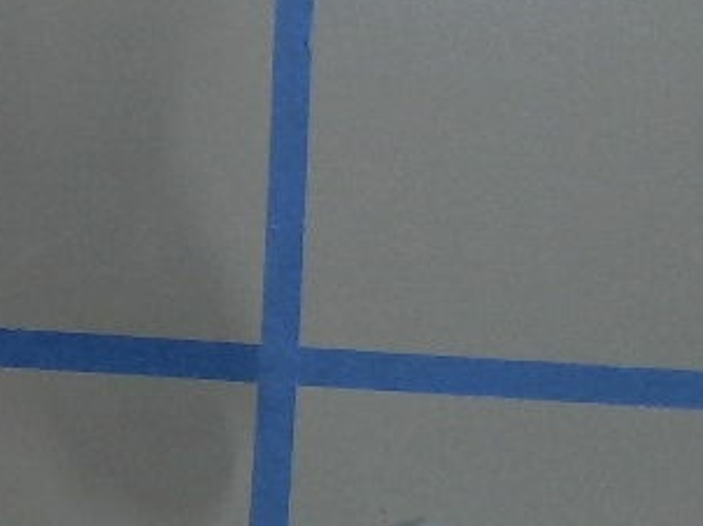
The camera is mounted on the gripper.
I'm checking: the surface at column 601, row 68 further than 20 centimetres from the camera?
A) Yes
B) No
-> A) Yes
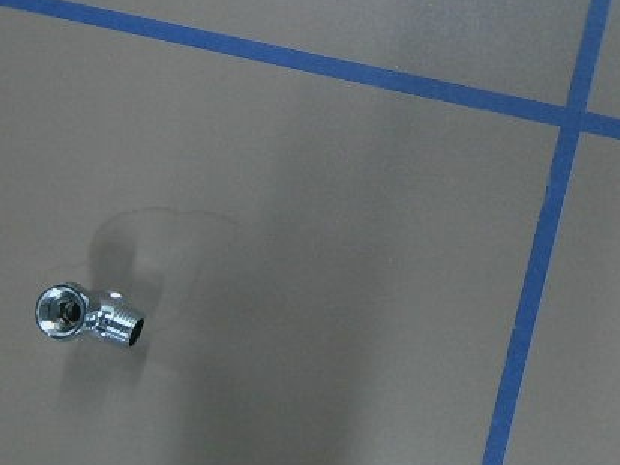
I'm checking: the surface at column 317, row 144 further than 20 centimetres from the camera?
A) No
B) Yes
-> B) Yes
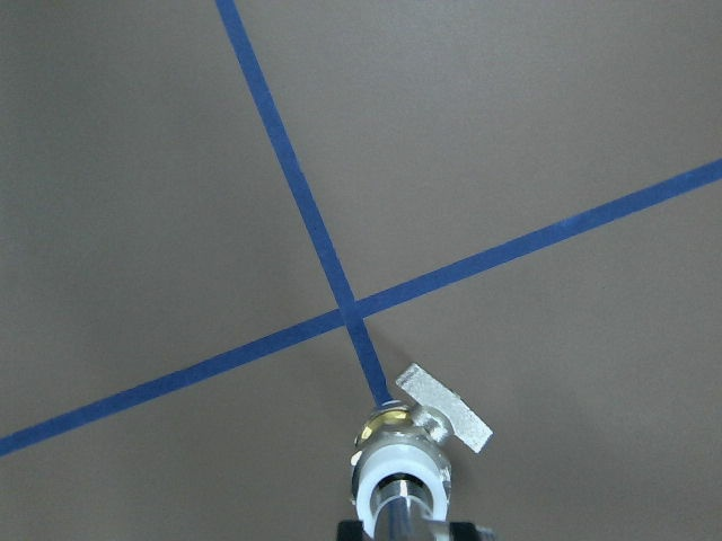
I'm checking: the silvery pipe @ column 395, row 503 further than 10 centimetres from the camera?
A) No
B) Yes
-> B) Yes
